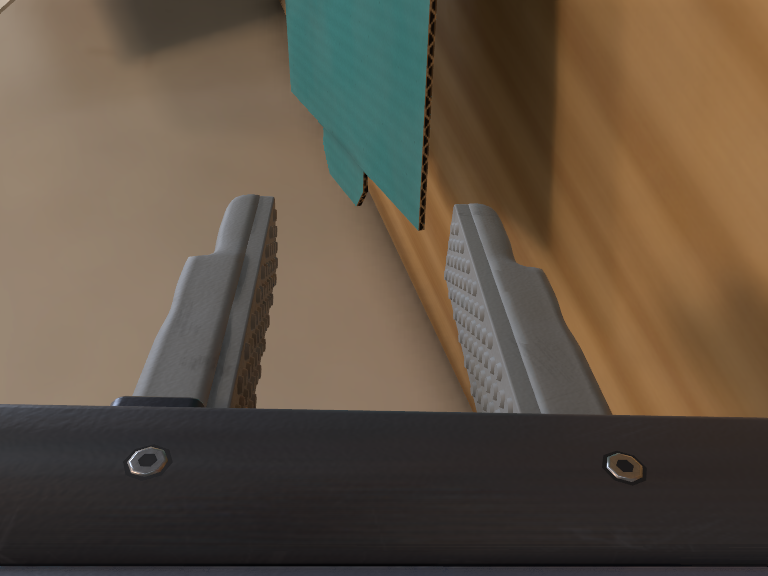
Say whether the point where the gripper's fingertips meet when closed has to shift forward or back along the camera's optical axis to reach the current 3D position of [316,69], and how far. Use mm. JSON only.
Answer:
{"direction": "forward", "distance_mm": 210}

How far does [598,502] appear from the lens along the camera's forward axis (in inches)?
2.71

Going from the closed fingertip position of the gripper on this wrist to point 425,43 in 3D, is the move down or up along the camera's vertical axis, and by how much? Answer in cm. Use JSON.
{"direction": "up", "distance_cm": 7.6}

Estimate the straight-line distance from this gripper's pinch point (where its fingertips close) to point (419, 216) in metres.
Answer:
0.121

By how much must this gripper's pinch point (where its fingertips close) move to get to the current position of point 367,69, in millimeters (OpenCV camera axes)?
(-2, -85, 139)

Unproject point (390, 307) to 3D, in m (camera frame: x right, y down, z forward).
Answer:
(0.006, 0.017, 0.593)

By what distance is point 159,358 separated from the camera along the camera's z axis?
10.3cm

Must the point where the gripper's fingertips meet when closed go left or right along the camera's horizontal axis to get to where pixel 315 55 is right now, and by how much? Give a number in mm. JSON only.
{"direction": "left", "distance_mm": 32}

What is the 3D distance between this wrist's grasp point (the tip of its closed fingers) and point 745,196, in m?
0.126

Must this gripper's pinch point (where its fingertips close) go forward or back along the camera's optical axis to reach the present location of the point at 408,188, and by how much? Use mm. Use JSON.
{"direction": "forward", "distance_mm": 123}

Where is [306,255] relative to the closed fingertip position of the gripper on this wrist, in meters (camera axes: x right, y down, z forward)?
(-0.064, -0.017, 0.442)

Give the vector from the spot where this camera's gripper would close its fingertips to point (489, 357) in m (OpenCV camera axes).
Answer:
(0.024, 0.025, -0.045)

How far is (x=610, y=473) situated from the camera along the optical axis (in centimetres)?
7.2

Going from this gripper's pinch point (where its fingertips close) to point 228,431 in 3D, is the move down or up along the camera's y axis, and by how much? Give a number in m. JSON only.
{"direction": "down", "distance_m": 0.028}

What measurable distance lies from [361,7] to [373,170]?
72 millimetres

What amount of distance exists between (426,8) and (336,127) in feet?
0.429

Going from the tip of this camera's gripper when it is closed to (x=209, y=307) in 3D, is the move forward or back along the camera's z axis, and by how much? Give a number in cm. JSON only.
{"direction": "back", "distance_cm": 4.8}

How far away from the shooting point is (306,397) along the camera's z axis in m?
0.556

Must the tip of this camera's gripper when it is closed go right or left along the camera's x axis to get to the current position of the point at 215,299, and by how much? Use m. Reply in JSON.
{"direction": "left", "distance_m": 0.024}

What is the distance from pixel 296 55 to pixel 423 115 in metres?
0.178
